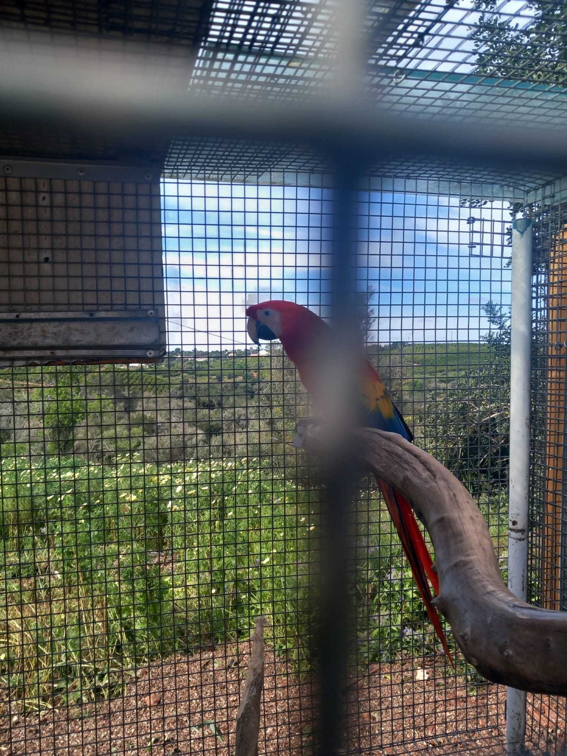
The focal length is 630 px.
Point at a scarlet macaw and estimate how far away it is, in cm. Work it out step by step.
Position in the image: (372, 414)
Edge pixels: (276, 299), (451, 662)
Size in pixels = √((451 − 276)² + (662 − 299)²) = 403 px
True size ≈ 79.0 cm
Distance = focal length × true size ÷ size in pixels = 630 × 79.0 ÷ 403 = 123.5 cm
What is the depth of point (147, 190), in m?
1.186
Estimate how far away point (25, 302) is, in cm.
113.0
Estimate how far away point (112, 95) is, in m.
0.458
